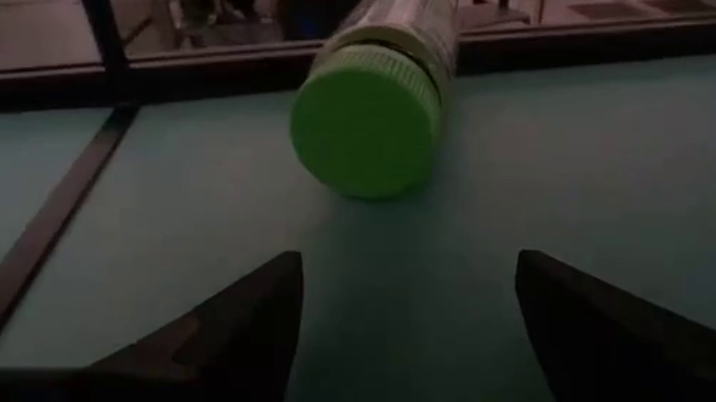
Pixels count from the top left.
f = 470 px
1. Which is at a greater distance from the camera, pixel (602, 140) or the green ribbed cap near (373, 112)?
pixel (602, 140)
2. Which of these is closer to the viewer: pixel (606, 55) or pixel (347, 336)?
pixel (347, 336)
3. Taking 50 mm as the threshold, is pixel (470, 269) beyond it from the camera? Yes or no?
yes
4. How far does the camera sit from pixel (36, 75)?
roughly 217 mm
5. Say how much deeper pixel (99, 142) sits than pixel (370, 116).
roughly 54 mm
